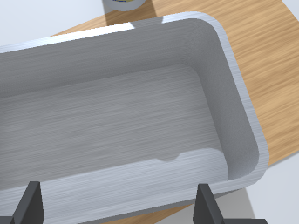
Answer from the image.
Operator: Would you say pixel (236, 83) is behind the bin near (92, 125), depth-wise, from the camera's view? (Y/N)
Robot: N.
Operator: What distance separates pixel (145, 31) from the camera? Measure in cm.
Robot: Approx. 27.2 centimetres.
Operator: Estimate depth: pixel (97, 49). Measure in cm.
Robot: Approx. 27.8 centimetres.
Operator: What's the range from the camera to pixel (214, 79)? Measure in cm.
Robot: Approx. 29.2 centimetres.
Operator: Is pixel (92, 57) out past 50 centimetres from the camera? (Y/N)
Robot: N.
